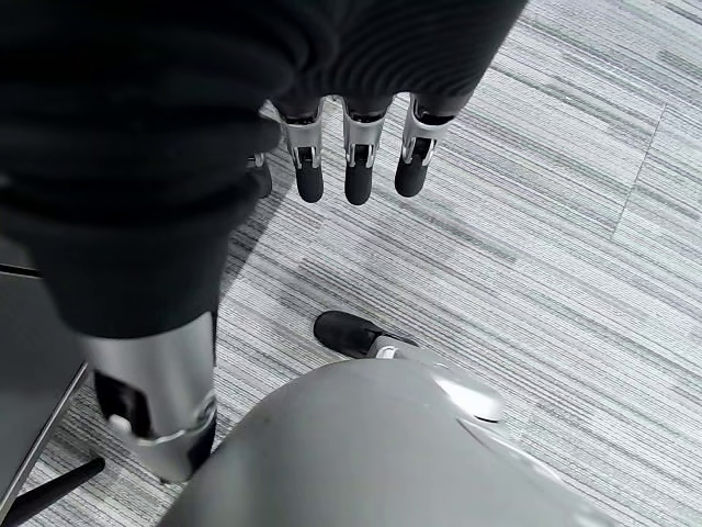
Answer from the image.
Less than 20 centimeters between the lens and the point at x=163, y=346? Answer yes or no.

yes

Estimate the distance between the camera and the point at x=567, y=51. In cm, please.

65.9 centimeters

How far away does the point at x=653, y=433 sit from the point where this was shot (cm)?

56.0 centimeters

Estimate depth: the point at x=385, y=438. In cm, please.

10.3 centimeters

Compute the depth of the point at x=320, y=94 in camera coordinates. In cm, please.

9.2 centimeters

Let me check the distance from the point at x=302, y=80 to the point at x=385, y=438. In cm, please.

9.9 centimeters

Let me know the depth of the point at x=302, y=80. In cm, please.

8.1 centimeters

